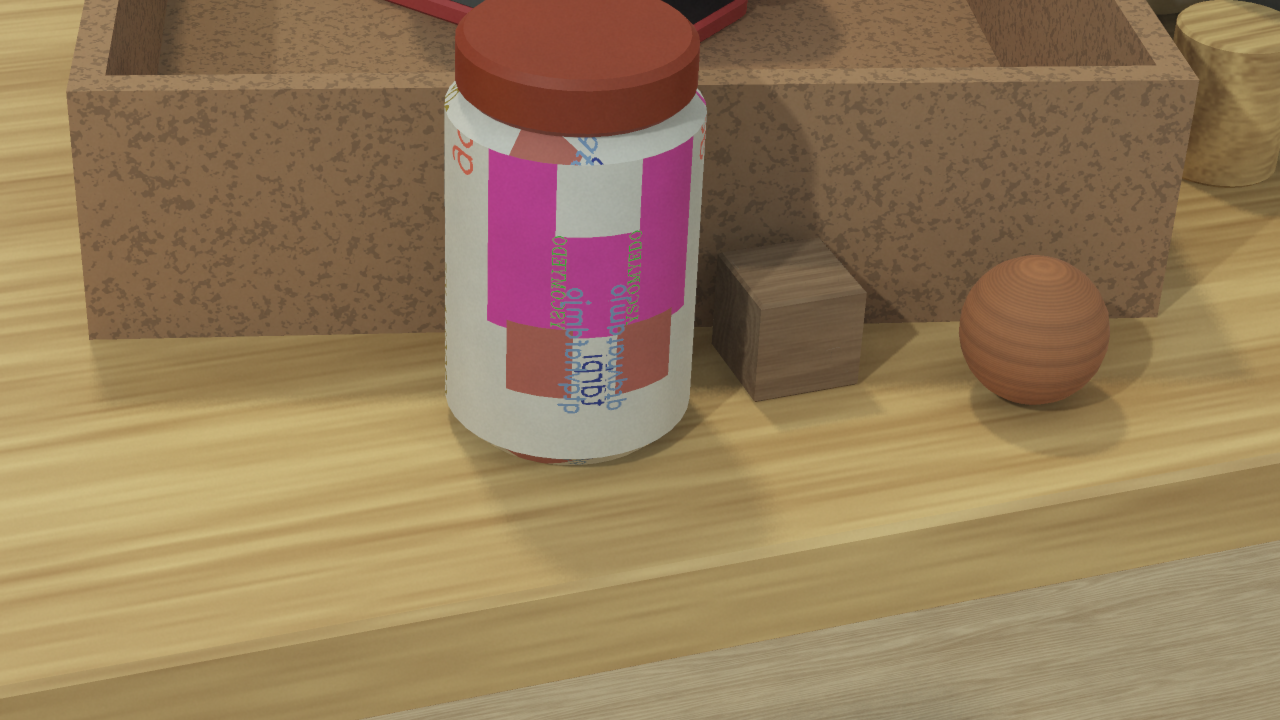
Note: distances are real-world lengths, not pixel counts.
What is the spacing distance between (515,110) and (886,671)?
1.450m

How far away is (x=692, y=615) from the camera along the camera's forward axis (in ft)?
1.990

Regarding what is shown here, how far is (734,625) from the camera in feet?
2.011

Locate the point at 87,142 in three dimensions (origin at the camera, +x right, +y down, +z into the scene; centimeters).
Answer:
(-14.4, -5.7, 64.1)

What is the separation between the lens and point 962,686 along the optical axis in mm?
1964

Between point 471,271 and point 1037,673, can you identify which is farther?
point 1037,673

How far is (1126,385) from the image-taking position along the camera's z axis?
0.674 metres

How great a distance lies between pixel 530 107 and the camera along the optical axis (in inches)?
22.65

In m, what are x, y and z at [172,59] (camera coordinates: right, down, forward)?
(-0.154, -0.099, 0.815)

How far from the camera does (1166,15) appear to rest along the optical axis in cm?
88.5

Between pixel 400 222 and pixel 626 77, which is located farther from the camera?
pixel 400 222

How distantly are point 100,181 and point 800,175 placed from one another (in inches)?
7.33

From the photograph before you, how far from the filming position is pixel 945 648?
6.574 ft

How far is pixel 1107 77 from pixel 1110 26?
0.054m

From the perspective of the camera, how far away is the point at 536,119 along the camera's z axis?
576 mm

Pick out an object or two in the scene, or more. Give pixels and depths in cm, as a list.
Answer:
- jar [572,225]: 58.7 cm
- ball [1034,330]: 63.9 cm

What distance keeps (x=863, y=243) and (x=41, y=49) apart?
0.307m

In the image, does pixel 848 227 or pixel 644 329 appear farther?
pixel 848 227
